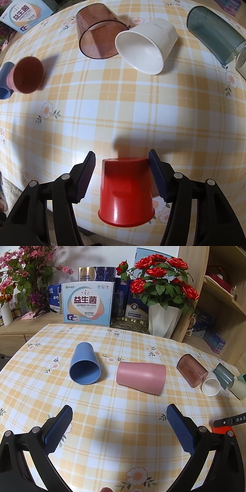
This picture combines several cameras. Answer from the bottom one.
Out of the surface at (62, 366) and the pink cup @ (141, 377), which is closer in?
a: the pink cup @ (141, 377)
b: the surface at (62, 366)

a

Please report the distance between the lens and the blue cup @ (84, 366).
a: 29.6 centimetres
b: 49.7 centimetres

a

What distance separates the pink cup @ (141, 377) from the surface at (122, 379)?
a: 7.4 centimetres
b: 4.3 centimetres
c: 2.5 centimetres

b

Tell me how far into the scene the surface at (59, 376) sits, measured from the camera.
a: 27.2 centimetres
b: 39.5 centimetres

a

is the surface at (144, 370) closer than 40 centimetres to the camera
a: No
b: Yes

b

In this photo, does the surface at (215, 396) lie less than 22 centimetres from the point the shot was taken from?
a: Yes
b: No

b

What's the z-distance of the surface at (183, 407) from the camera?
a: 26.1 centimetres
b: 50.9 centimetres
c: 13.4 centimetres
d: 99.3 centimetres

a

